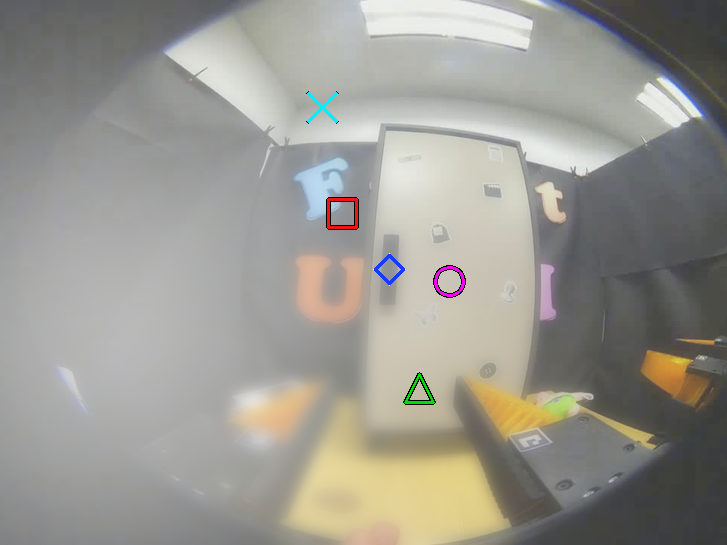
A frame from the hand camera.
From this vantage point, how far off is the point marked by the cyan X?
1.595m

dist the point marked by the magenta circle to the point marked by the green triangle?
0.261m

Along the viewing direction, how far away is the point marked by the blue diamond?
0.455m

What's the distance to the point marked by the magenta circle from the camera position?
0.456m

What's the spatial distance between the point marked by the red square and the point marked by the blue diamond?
0.654m

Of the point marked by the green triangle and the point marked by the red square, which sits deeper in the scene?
the point marked by the red square

